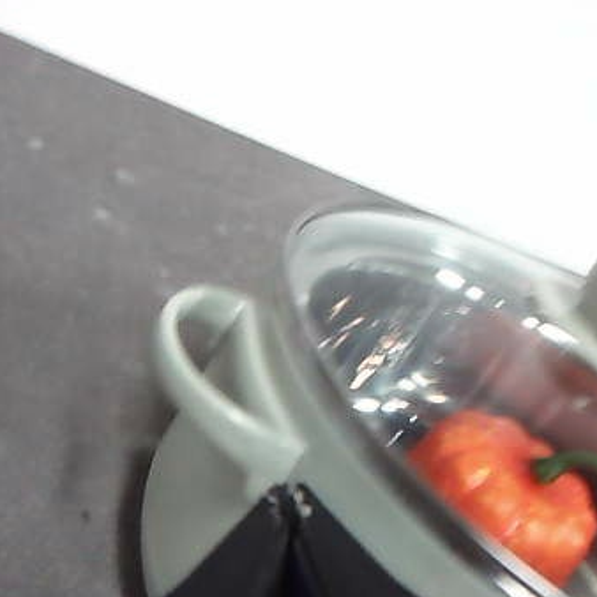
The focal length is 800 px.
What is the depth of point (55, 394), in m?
0.380
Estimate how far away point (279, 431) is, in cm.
22.8
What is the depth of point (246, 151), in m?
0.768
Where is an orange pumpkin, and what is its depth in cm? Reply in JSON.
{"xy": [509, 490], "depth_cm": 30.1}
